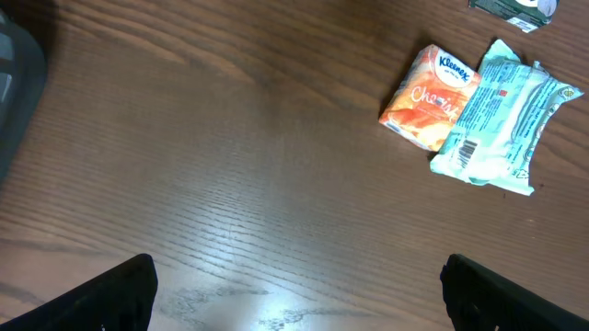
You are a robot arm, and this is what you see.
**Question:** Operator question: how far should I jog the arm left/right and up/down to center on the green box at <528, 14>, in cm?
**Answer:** 19.5 cm to the right and 7.8 cm up to line up with the green box at <528, 14>.

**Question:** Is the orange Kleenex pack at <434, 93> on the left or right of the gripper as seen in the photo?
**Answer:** From what I can see, right.

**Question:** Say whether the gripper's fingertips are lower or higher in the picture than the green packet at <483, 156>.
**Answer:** In the picture, the gripper's fingertips appear lower than the green packet at <483, 156>.

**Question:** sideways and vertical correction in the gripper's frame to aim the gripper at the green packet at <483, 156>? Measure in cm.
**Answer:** To center the green packet at <483, 156> on the tool axis, the gripper moves 15.7 cm to the right and 3.0 cm down.

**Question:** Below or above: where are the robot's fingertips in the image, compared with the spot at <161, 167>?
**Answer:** In the image, the robot's fingertips are below the spot at <161, 167>.

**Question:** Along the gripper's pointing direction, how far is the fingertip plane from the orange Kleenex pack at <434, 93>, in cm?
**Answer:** 17.2 cm in the pointing direction.

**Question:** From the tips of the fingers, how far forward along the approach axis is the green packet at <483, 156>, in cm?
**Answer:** Approximately 15.6 cm.

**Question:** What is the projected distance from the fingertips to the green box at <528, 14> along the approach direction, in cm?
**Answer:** I'd say 20.9 cm.

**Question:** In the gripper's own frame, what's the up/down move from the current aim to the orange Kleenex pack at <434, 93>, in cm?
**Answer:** Target offset 1.9 cm up.

